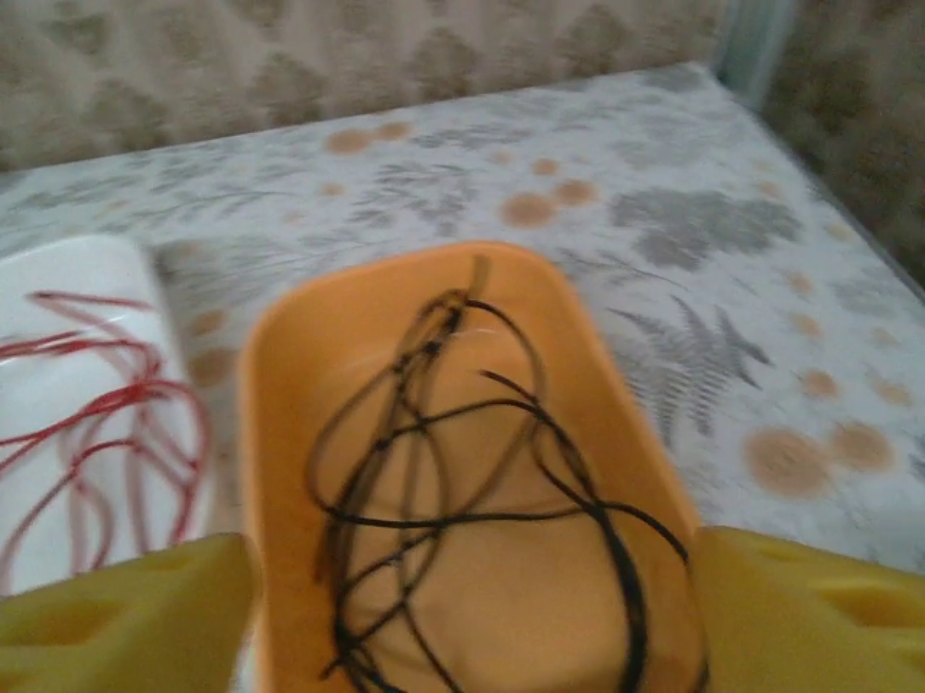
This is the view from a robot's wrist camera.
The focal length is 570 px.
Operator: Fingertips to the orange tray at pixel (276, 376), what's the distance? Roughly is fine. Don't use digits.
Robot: Twenty-two centimetres
